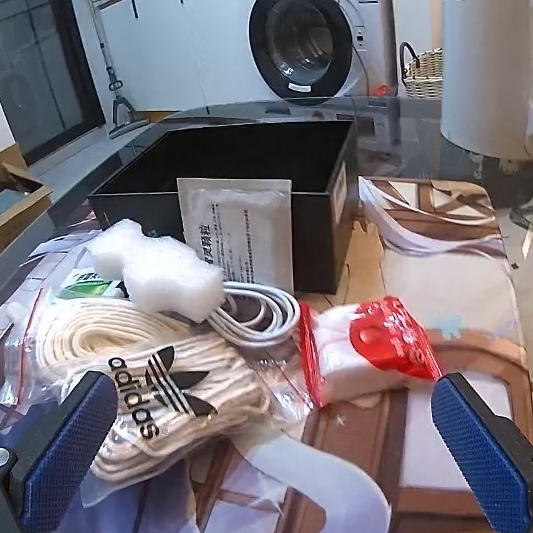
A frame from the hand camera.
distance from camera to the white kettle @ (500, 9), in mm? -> I'd estimate 260 mm.
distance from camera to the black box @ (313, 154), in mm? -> I'd estimate 304 mm.
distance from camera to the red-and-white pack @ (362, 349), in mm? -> I'd estimate 181 mm.
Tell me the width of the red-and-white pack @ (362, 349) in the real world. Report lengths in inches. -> Somewhere near 2.5 in.
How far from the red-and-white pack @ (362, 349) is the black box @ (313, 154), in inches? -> 7.2 in
